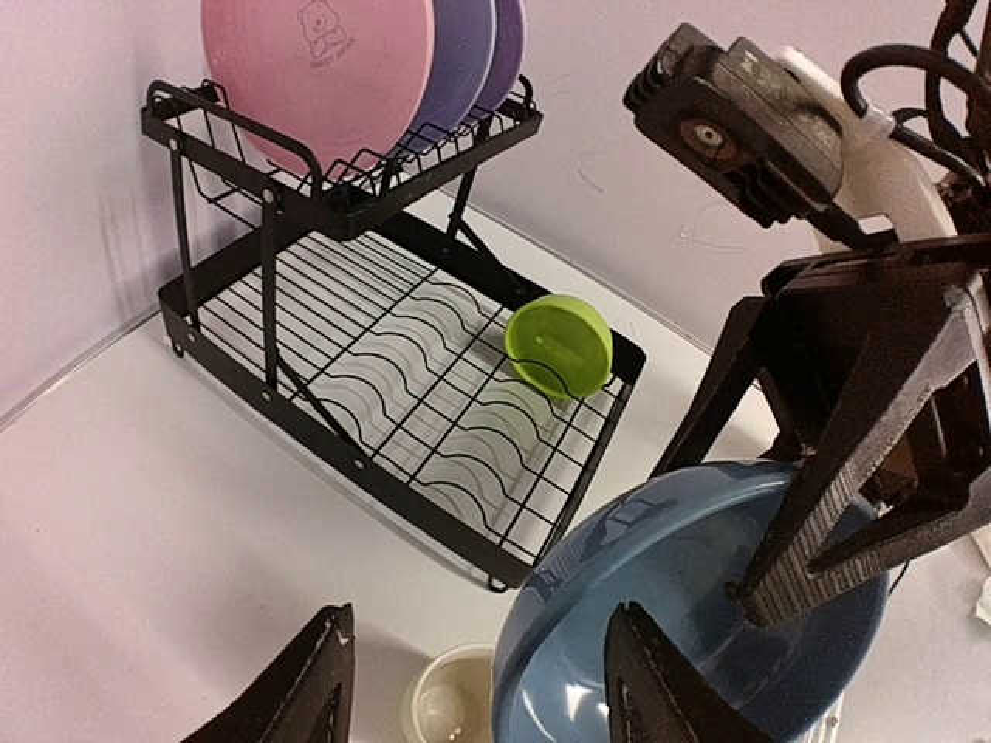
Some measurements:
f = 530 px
If the photo were rotated 180 degrees, which side would the dark blue bowl at column 661, row 522 end up on, right or left?

left

In a right-to-left scan of the image, is the pink plate at column 332, row 73 met after or before the midpoint?

after

